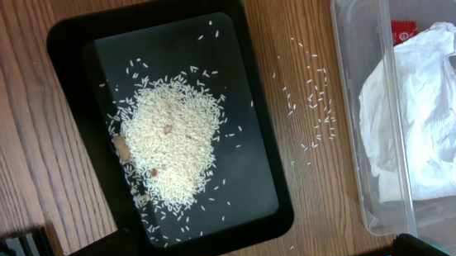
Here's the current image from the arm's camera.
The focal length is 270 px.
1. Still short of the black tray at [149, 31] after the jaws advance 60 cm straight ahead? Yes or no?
No
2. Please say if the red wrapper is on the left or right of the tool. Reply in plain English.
Easy: right.
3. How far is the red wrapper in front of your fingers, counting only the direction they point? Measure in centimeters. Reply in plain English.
Around 24.6 cm to go.
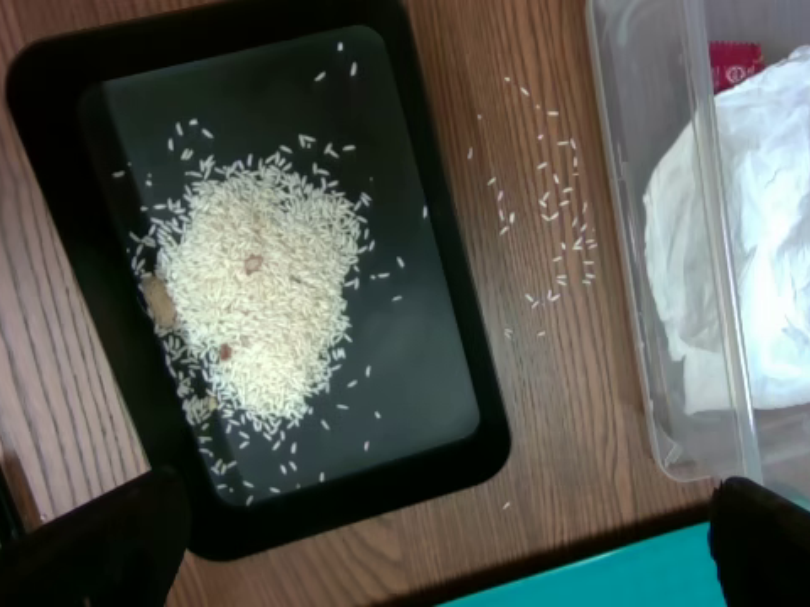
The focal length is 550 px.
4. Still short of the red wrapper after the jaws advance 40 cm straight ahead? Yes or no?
No
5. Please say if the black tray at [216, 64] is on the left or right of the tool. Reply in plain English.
Easy: left.
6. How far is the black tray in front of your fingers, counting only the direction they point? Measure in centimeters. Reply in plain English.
Around 24.4 cm to go.
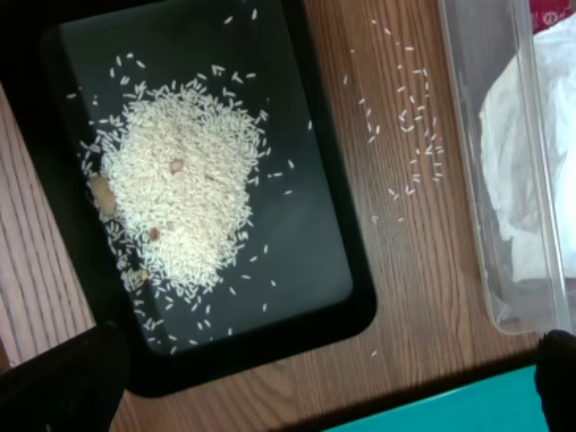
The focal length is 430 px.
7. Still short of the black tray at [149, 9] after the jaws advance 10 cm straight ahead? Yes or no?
Yes
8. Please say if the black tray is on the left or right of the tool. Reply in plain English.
Easy: left.
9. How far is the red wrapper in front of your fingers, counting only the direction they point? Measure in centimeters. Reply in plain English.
Around 24.8 cm to go.
